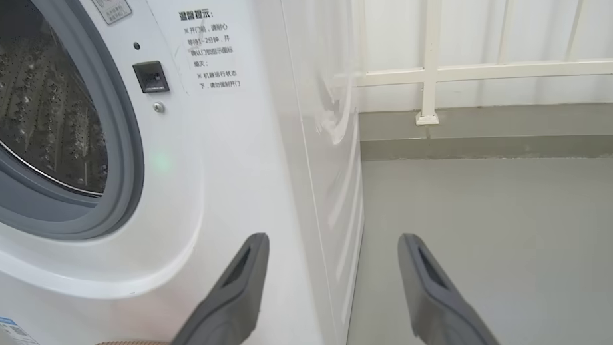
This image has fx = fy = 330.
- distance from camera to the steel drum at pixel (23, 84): 61.2 cm
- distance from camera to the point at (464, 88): 120.8 cm
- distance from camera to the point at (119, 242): 37.4 cm
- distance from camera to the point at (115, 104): 27.8 cm
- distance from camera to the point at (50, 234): 39.4 cm
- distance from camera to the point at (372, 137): 111.3 cm
